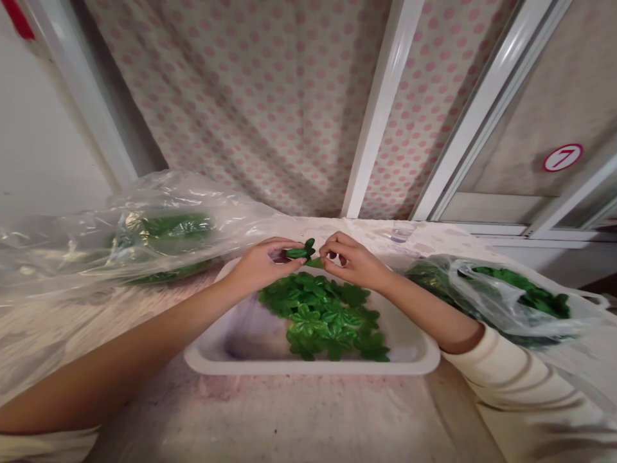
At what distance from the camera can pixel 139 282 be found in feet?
1.091

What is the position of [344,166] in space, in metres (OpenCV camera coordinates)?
(0.131, -0.316, 0.745)

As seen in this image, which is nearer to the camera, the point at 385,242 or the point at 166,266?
the point at 166,266

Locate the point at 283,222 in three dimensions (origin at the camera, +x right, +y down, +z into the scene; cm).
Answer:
(-4.9, -2.5, 39.6)

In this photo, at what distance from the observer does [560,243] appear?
0.962 m

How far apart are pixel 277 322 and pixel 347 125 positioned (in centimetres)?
74.7

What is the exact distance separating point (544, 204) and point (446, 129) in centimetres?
62.0

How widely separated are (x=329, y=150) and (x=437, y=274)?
60.7cm

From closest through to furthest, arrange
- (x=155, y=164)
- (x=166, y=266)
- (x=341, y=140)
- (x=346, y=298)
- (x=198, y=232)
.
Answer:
(x=166, y=266) → (x=198, y=232) → (x=346, y=298) → (x=341, y=140) → (x=155, y=164)

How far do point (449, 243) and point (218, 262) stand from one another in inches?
25.88

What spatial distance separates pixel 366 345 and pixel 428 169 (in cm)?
80.3

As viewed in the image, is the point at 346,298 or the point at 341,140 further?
the point at 341,140

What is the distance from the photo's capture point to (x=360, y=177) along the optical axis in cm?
67.1

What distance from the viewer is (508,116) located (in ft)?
2.097

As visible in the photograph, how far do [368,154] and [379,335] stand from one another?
618 mm

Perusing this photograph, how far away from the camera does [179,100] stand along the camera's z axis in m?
0.590

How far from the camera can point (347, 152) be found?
71.1 centimetres

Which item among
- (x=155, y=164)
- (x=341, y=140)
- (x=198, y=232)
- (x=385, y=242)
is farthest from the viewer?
(x=155, y=164)

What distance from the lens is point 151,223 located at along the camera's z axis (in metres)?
0.292

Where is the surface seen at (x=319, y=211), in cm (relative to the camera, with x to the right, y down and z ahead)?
(5.0, -11.9, 91.1)

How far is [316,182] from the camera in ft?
2.552

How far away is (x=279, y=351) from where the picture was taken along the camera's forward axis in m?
0.274

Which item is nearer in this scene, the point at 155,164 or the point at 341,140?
the point at 341,140
